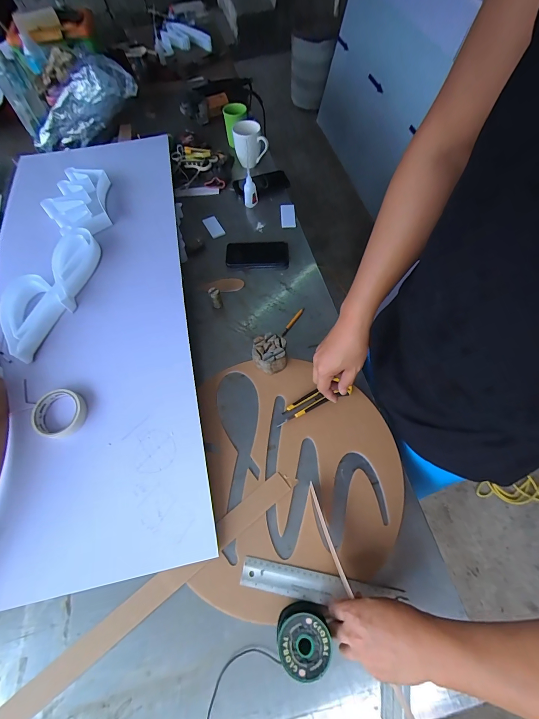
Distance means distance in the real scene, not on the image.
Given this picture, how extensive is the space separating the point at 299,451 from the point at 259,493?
0.104 metres

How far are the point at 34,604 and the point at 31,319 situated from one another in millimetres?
505

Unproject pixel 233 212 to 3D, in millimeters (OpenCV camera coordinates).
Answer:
(-105, -428, 914)

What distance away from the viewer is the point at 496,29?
9.34 inches

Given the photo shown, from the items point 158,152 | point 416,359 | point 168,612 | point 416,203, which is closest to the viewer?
point 416,203

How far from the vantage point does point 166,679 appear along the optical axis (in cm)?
45.0

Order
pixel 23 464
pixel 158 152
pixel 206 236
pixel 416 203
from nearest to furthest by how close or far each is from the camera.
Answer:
1. pixel 416 203
2. pixel 23 464
3. pixel 206 236
4. pixel 158 152

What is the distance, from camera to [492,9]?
0.242 meters

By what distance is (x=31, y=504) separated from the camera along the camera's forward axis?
0.552 meters

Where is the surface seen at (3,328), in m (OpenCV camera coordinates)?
(-0.564, -0.065, 0.667)

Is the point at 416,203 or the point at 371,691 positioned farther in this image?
the point at 371,691

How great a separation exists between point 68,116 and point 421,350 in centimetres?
118.1

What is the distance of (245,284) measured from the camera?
78.8cm

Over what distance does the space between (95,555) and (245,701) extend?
1.007ft

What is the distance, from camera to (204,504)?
0.545 m

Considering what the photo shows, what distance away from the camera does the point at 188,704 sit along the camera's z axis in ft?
1.434

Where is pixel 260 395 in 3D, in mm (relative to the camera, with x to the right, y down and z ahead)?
(-18, 74, 649)

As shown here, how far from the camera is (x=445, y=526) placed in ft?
3.831

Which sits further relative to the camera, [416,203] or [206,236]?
[206,236]

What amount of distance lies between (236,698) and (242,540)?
19.1 centimetres

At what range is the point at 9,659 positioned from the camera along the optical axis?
1.538 feet

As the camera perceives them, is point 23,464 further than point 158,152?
No

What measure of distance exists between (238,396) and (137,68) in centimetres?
133.6
